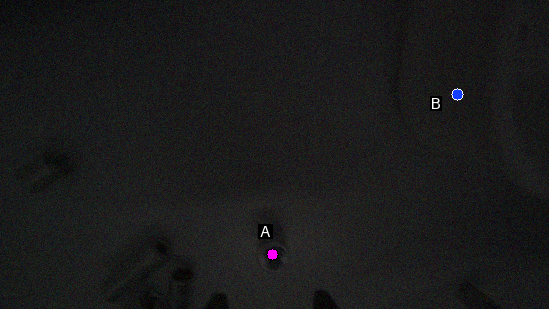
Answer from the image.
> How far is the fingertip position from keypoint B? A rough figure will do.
4 in
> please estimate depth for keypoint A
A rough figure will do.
5 in
